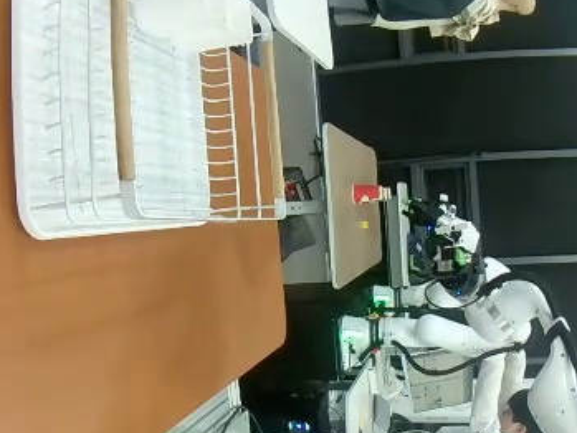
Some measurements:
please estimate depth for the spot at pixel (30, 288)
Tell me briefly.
Somewhere near 20.8 in.
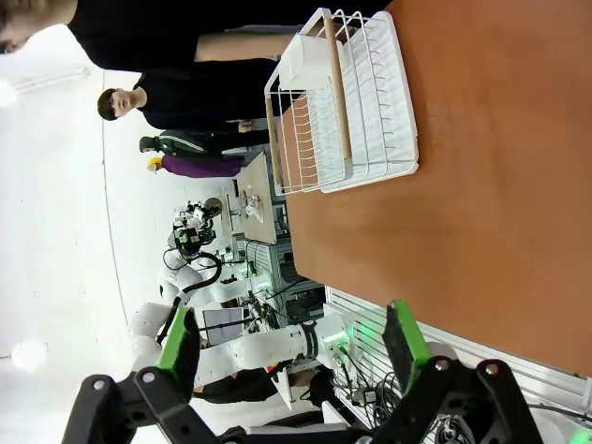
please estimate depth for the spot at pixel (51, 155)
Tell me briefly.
Somewhere near 113.7 in.
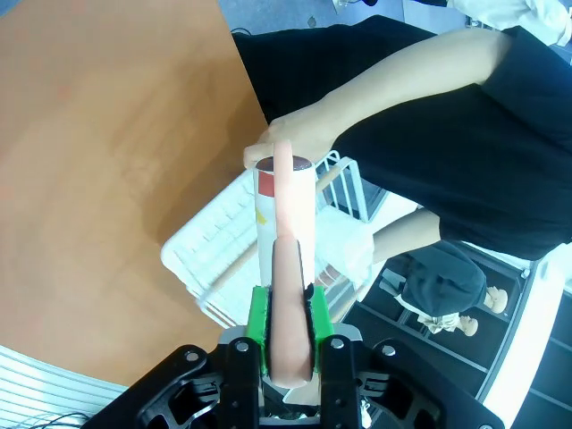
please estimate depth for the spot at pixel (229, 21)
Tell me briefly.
Somewhere near 49.9 in.
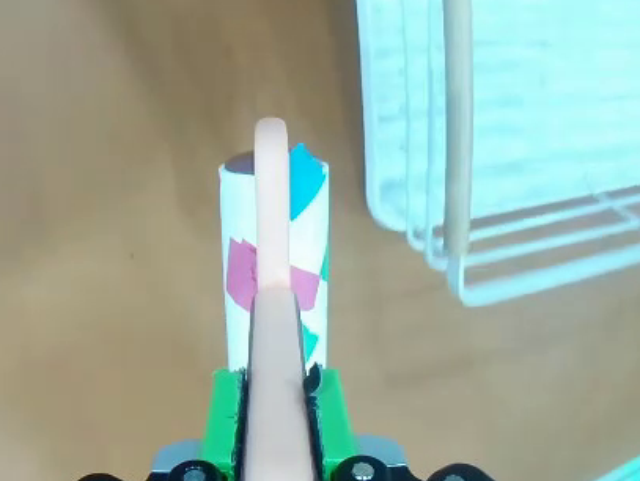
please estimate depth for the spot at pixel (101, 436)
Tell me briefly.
Somewhere near 15.2 in.
